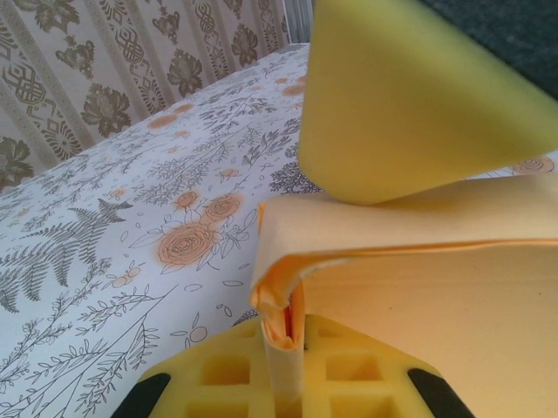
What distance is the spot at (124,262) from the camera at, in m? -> 0.234
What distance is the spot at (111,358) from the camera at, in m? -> 0.175
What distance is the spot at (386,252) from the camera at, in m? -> 0.060
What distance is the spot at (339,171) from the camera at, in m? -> 0.063
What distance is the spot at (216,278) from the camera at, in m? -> 0.206
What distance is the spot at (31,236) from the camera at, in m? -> 0.286
